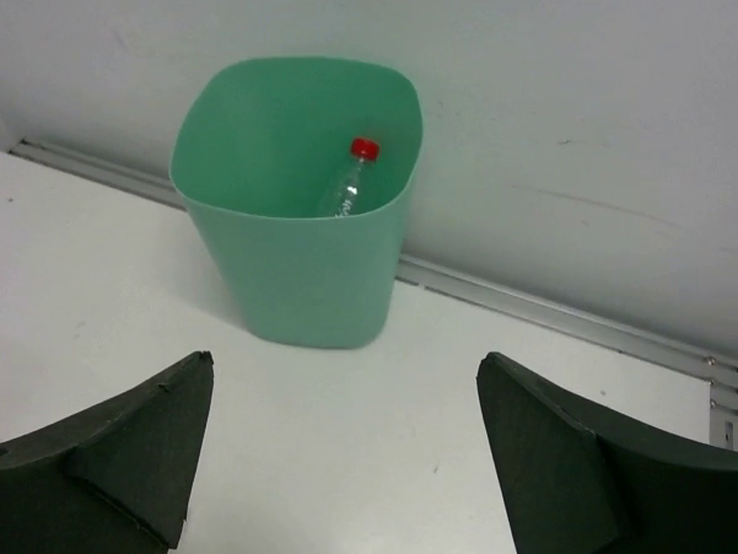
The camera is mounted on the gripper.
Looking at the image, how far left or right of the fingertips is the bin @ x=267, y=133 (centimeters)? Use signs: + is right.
-9.1

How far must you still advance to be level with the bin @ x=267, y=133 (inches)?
16.1

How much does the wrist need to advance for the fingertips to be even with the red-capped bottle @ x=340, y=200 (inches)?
13.7

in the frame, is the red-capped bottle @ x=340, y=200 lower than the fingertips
no

